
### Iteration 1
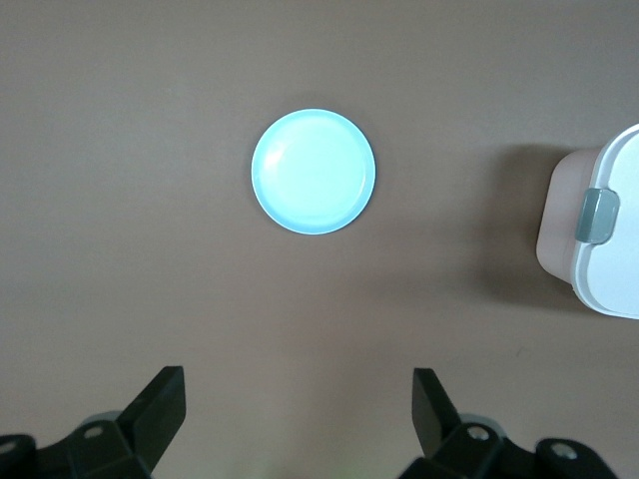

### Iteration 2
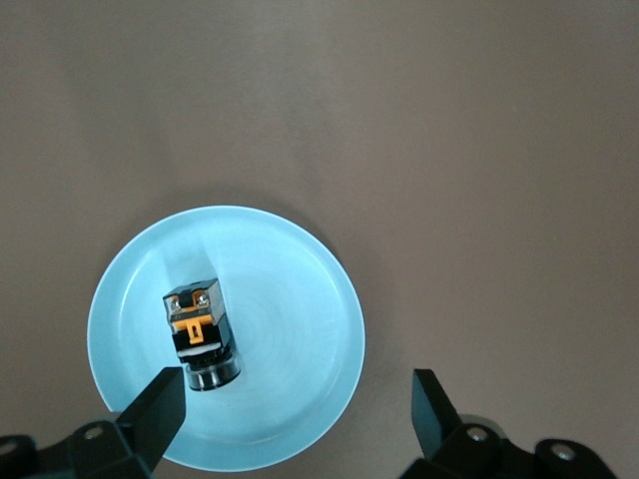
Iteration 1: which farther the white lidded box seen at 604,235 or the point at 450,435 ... white lidded box seen at 604,235
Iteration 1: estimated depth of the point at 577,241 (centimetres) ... 47.3
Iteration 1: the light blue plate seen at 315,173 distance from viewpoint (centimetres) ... 59.5
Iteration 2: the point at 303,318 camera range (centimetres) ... 27.6
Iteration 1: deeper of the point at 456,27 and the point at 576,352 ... point at 576,352
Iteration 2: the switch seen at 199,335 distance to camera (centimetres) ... 24.3
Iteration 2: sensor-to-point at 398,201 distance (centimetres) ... 27.8
